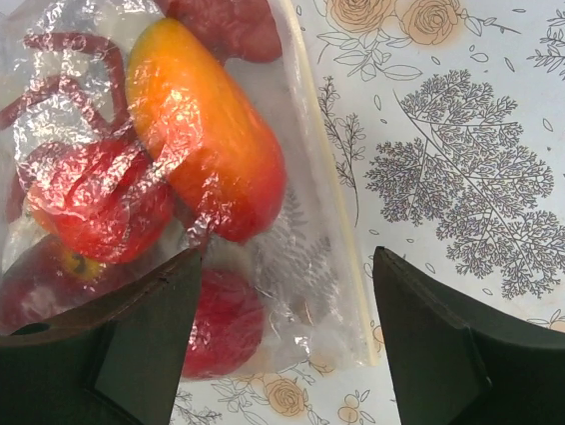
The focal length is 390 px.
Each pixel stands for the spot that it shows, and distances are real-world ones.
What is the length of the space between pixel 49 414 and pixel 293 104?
20.5cm

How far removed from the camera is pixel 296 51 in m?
0.233

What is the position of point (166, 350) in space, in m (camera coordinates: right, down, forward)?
(-0.033, 0.039, 0.111)

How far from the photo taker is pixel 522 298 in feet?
0.697

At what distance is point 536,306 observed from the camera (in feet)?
0.691

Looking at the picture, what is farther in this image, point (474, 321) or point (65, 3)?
point (65, 3)

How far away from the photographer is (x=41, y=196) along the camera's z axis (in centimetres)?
20.0

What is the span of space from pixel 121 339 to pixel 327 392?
0.206 m

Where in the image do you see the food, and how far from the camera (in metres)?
(205, 132), 0.192 metres

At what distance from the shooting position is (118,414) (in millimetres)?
81

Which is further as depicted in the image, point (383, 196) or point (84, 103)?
point (383, 196)

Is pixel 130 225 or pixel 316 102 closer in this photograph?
pixel 130 225

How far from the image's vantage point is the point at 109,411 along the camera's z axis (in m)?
0.078

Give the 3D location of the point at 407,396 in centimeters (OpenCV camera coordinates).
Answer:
(3.5, 5.1, 10.8)

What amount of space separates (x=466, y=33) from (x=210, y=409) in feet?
0.964

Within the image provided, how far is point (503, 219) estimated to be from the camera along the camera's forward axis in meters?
0.210

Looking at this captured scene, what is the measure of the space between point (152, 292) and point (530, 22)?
0.219 m

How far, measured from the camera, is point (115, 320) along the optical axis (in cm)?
8.1
